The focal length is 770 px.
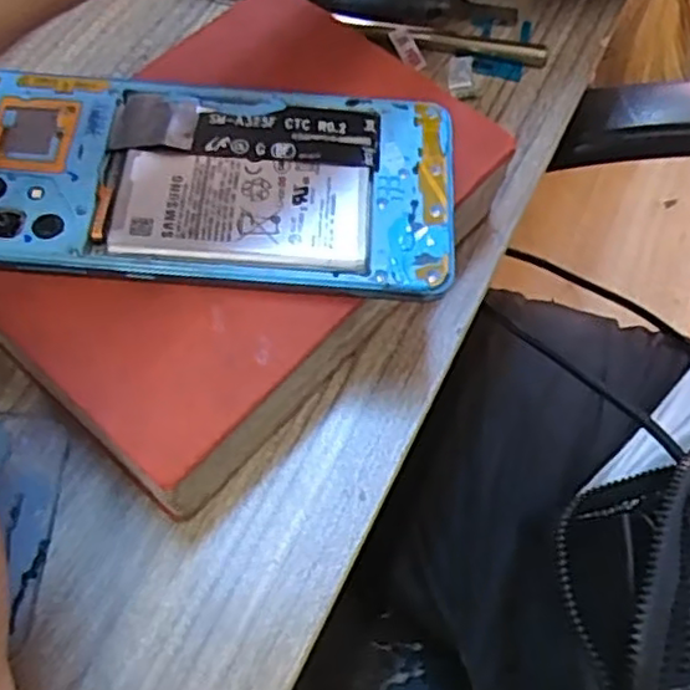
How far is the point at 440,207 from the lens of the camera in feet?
0.769

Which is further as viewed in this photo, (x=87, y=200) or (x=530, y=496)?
(x=530, y=496)

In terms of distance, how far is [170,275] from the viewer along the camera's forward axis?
222mm

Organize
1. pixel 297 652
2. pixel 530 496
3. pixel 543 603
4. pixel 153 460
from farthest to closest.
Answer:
1. pixel 530 496
2. pixel 543 603
3. pixel 297 652
4. pixel 153 460

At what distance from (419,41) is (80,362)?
201 mm

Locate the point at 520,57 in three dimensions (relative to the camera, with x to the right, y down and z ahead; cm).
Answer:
(7.4, -12.2, 32.3)

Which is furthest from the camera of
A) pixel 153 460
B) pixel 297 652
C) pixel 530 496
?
pixel 530 496

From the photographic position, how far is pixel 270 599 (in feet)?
0.748

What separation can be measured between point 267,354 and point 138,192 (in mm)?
64

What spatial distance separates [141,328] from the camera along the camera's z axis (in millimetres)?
220

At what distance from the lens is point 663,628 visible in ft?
0.938

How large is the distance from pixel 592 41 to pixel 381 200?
165 mm

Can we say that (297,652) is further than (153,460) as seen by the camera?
Yes

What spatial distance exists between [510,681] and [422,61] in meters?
0.279

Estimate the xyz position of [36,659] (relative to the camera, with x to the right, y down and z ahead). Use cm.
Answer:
(-8.5, 8.6, 21.6)

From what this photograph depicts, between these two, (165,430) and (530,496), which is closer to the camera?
(165,430)

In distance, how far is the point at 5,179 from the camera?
0.753 ft

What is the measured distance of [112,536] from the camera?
233mm

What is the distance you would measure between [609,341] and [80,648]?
0.335 meters

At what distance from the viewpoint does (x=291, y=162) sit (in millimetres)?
238

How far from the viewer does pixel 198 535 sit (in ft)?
0.773

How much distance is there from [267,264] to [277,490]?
71mm

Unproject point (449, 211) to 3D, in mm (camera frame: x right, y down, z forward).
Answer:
(32, -41, 234)
